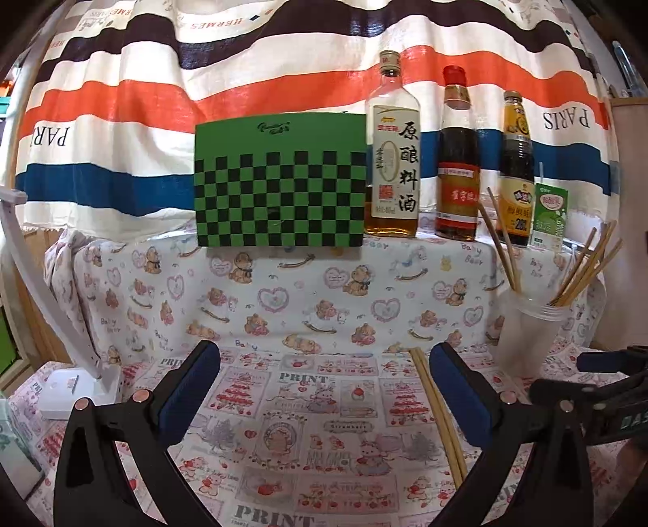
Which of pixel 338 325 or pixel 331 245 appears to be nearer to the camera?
pixel 331 245

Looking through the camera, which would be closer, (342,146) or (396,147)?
(342,146)

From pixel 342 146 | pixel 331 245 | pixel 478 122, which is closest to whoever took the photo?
pixel 342 146

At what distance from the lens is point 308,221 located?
9.22 inches

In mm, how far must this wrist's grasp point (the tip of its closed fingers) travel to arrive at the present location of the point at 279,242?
134

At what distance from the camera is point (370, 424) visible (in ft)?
0.636

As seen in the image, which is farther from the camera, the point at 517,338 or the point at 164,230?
the point at 164,230

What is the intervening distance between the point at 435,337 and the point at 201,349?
29.5 cm

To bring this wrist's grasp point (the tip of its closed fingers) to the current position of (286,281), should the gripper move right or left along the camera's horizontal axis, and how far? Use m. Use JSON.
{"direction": "left", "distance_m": 0.040}

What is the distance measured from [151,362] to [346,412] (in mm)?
268

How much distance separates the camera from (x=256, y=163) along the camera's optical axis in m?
0.214

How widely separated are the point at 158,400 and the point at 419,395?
0.244 meters

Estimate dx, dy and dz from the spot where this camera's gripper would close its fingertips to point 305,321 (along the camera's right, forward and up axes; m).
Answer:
(-0.020, 0.159, -0.025)

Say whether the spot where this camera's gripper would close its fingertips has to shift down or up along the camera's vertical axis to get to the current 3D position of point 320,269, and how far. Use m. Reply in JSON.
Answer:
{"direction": "up", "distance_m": 0.036}

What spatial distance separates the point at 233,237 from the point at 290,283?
0.265 feet

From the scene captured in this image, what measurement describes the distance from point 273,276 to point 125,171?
0.262 metres

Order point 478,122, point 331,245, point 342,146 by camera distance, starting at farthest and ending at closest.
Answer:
1. point 478,122
2. point 331,245
3. point 342,146

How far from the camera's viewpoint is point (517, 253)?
264 millimetres

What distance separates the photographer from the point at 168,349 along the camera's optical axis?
0.945ft

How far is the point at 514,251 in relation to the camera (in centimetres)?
26.5

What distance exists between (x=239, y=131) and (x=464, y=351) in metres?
0.380

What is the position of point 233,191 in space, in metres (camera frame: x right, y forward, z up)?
(-0.087, 0.223, 0.077)

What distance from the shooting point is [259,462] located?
14.9 centimetres

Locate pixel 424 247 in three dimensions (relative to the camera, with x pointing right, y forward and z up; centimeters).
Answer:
(11.5, 26.5, 2.7)

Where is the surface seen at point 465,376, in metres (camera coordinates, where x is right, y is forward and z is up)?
(0.052, 0.074, -0.038)

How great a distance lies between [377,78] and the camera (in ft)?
0.961

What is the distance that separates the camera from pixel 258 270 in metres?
0.270
